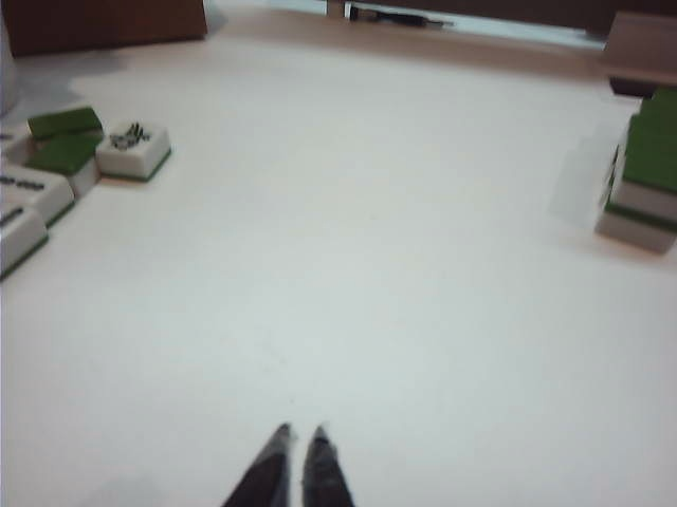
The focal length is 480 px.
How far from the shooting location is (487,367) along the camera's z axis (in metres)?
0.228

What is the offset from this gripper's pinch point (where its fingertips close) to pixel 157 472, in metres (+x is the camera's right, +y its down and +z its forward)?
(-0.063, 0.045, 0.089)

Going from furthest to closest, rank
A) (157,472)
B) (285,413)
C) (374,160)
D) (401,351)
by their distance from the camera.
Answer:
(374,160)
(401,351)
(285,413)
(157,472)

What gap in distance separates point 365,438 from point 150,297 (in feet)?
0.433

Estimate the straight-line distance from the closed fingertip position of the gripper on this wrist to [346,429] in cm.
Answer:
11.1

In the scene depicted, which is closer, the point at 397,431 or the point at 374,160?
the point at 397,431

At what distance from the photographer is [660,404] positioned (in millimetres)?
218

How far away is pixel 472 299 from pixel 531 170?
0.155 meters

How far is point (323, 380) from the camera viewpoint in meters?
0.217

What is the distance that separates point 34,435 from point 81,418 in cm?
1.8

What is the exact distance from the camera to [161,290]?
0.830 feet

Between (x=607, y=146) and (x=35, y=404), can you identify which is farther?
(x=607, y=146)

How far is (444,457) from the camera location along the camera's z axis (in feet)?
0.634

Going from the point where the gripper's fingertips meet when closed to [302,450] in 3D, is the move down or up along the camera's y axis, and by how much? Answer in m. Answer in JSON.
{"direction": "down", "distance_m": 0.040}

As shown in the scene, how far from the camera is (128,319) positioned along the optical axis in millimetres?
238

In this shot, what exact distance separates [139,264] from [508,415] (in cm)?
20.5

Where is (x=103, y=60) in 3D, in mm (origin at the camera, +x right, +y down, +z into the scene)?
(-241, -192, 477)

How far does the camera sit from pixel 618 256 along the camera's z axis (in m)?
0.295

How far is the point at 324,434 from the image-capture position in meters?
0.198

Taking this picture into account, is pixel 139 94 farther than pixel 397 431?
Yes

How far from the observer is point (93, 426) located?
196 millimetres

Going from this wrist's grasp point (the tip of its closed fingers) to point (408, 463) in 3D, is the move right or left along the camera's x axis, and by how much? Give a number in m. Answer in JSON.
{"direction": "right", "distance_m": 0.034}

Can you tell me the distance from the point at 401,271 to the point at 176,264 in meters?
0.127

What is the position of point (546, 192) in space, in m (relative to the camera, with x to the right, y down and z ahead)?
(0.142, -0.044, 0.344)

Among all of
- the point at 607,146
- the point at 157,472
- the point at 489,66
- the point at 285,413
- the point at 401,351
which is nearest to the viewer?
the point at 157,472

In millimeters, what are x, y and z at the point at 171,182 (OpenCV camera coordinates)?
(-120, -50, 328)

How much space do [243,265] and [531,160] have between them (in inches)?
9.54
